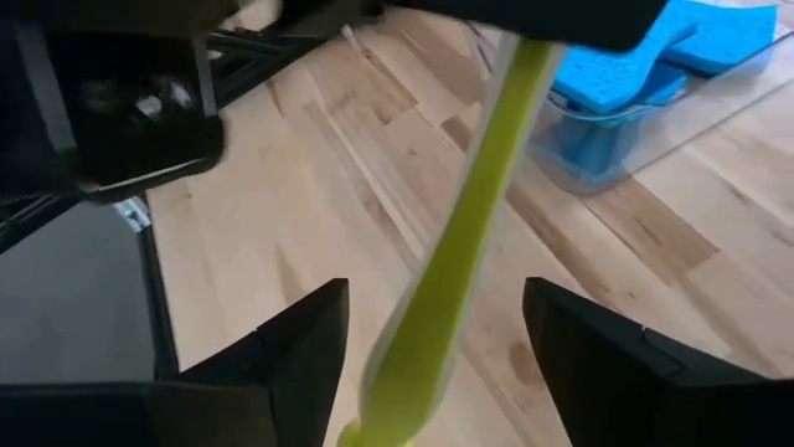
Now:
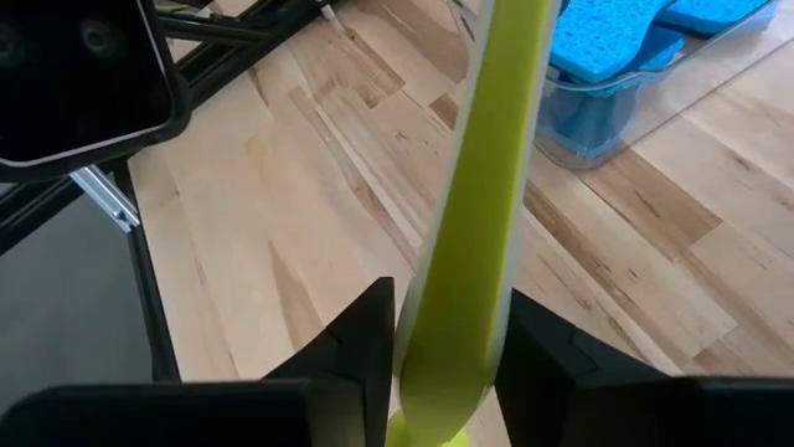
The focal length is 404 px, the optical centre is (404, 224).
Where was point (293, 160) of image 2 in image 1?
[305, 171]
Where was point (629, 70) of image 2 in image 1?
[634, 103]
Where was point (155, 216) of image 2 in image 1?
[166, 218]
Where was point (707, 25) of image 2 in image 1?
[709, 65]
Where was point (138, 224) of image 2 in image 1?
[148, 224]
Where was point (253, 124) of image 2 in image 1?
[268, 134]
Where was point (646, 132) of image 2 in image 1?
[648, 162]
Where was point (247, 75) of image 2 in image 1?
[265, 86]
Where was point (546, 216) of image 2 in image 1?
[549, 237]
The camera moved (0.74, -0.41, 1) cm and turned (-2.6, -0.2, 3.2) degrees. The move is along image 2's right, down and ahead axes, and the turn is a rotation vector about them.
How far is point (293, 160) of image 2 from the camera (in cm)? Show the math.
Same point in image 1: (305, 171)
Lens distortion: small
Without the rotation = (305, 171) rotated by (2.6, 0.2, -3.2) degrees = (303, 158)
Parallax in x = 303 − 293 = 10 px
Pixels from centre = 303 − 404 = -101 px
Depth = (focal length × move right − pixels from centre × move ahead) ÷ parallax = (404 × 0.74 − (-101) × 1) ÷ 10 = (298.96 − (-101)) ÷ 10 = 399.96 ÷ 10 = 40.0 cm
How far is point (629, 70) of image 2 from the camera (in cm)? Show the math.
Same point in image 1: (634, 103)
Lens distortion: small
Without the rotation = (634, 103) rotated by (2.6, 0.2, -3.2) degrees = (632, 69)
Parallax in x = 632 − 629 = 3 px, too small to triangulate
Depth ≈ 28.1 cm
